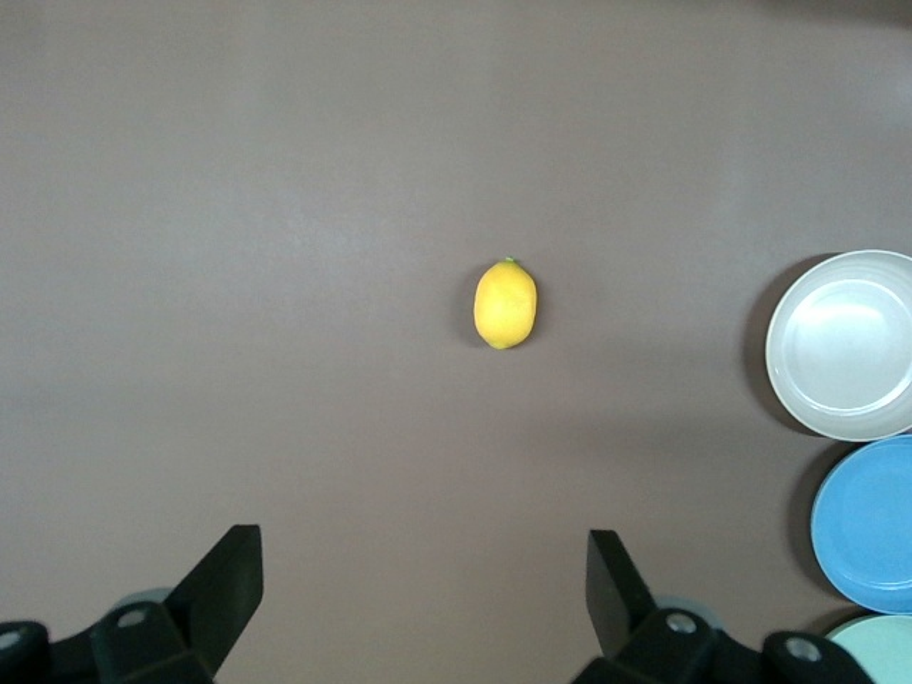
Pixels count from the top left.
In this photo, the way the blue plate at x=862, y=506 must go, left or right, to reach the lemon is left.
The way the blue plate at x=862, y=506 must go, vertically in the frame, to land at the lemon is up.
